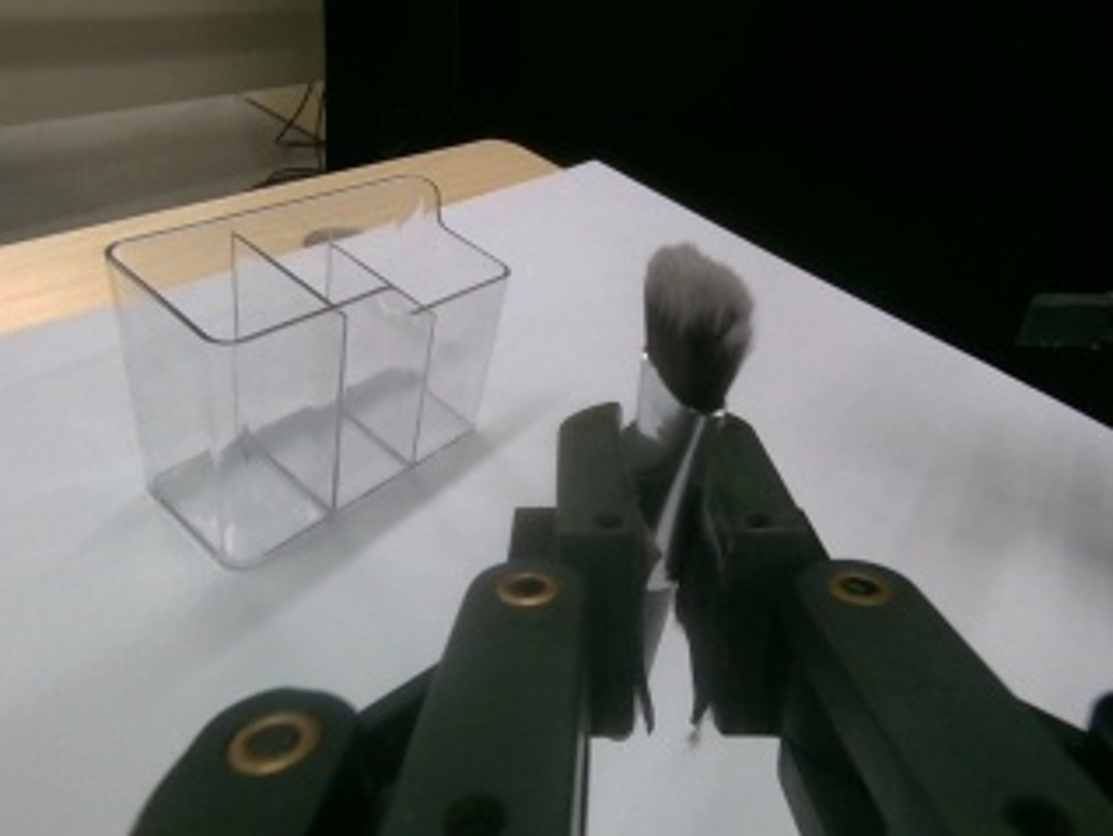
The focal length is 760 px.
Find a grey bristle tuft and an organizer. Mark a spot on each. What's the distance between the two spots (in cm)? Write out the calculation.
Grey bristle tuft: at (698, 362), depth: about 8.1 cm
Organizer: at (369, 358), depth: about 25.6 cm
Offset across the image: about 8.5 cm
Depth offset = 25.6 - 8.1 = 17.5 cm
Distance = sqrt(offset across the image^2 + depth offset^2) = sqrt(8.5^2 + 17.5^2) = 19.5 cm
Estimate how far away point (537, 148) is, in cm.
134.7
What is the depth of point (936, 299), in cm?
101.8
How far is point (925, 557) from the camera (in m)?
0.363
